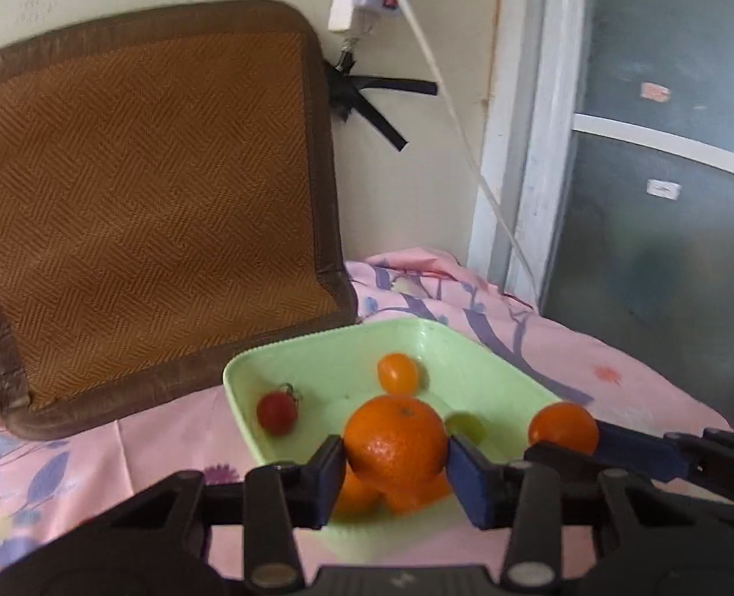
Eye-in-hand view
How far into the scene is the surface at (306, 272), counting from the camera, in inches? Around 18.2 inches.
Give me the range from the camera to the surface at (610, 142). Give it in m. Around 0.450 meters.
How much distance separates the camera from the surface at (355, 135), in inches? Around 18.3 inches.
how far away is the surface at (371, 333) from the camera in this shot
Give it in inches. Around 12.9 inches.
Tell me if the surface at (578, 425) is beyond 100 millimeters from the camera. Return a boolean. True
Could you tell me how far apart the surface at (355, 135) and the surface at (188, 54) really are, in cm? Around 21.1 centimeters.
